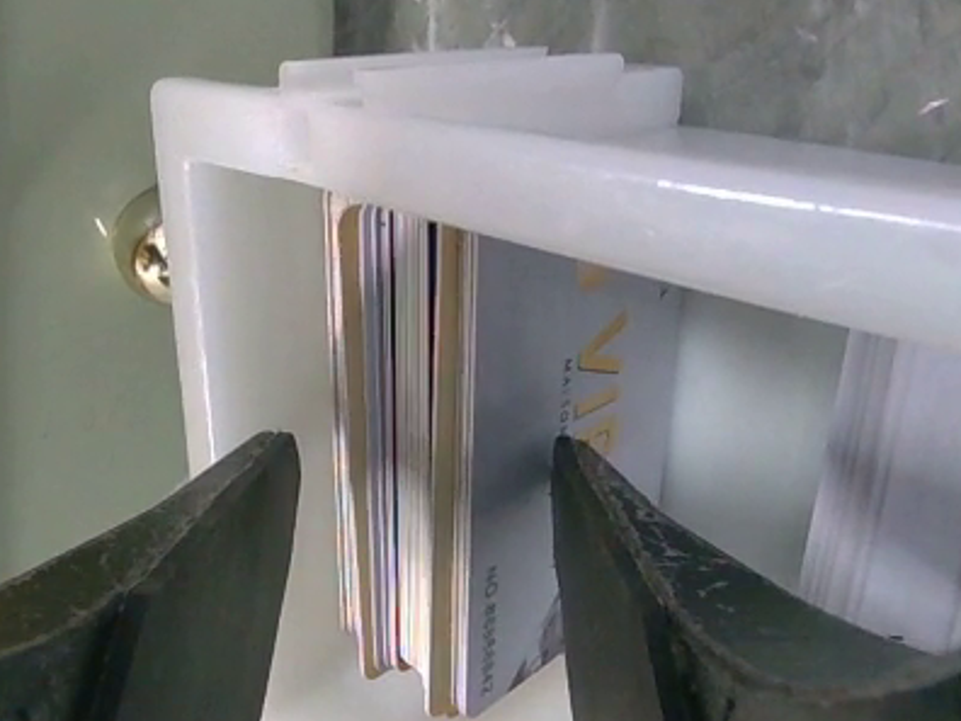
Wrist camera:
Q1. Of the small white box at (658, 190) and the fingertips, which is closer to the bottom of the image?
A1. the fingertips

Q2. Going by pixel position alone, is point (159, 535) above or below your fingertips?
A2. below

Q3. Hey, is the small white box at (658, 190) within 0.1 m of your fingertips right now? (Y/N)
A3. Y

